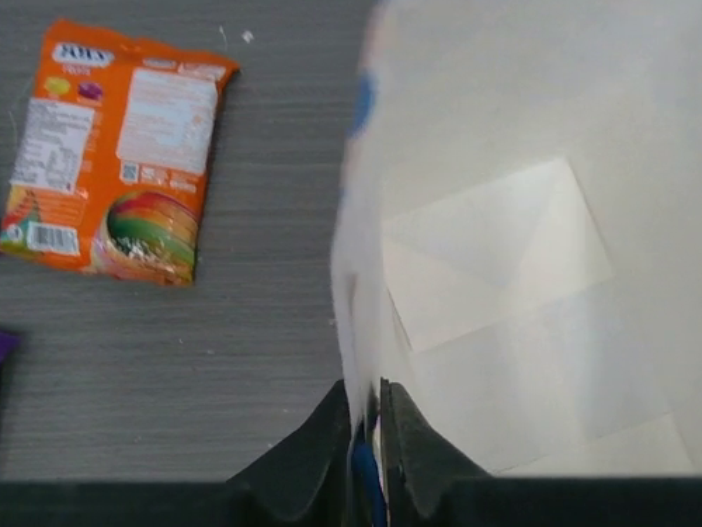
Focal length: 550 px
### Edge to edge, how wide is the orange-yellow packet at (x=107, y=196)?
Roughly 12.6 cm.

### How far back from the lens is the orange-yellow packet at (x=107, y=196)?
36.1 cm or so.

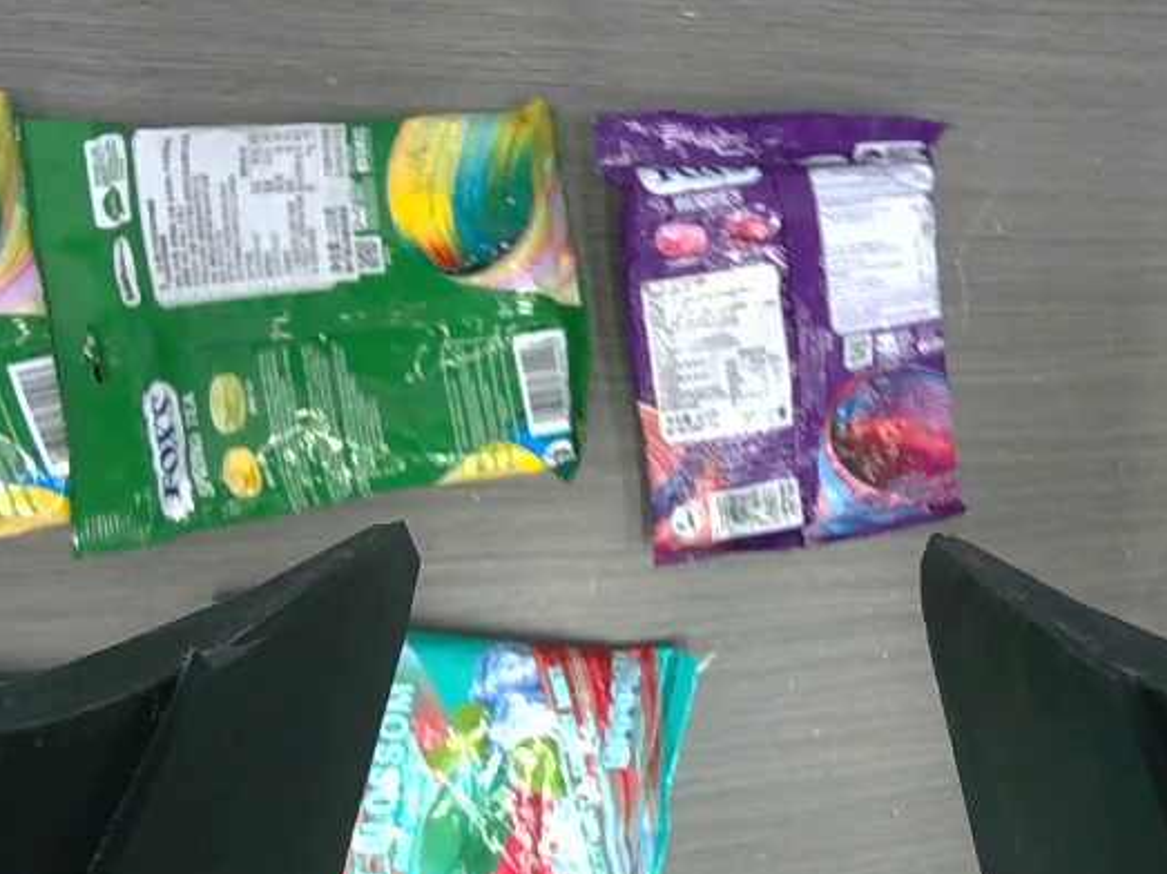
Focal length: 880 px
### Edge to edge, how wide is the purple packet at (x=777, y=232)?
Roughly 12.1 cm.

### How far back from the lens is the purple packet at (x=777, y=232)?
31.2 cm or so.

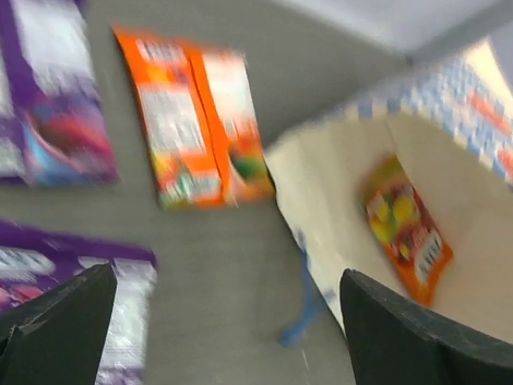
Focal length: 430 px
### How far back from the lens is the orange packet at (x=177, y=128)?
37.2 cm or so.

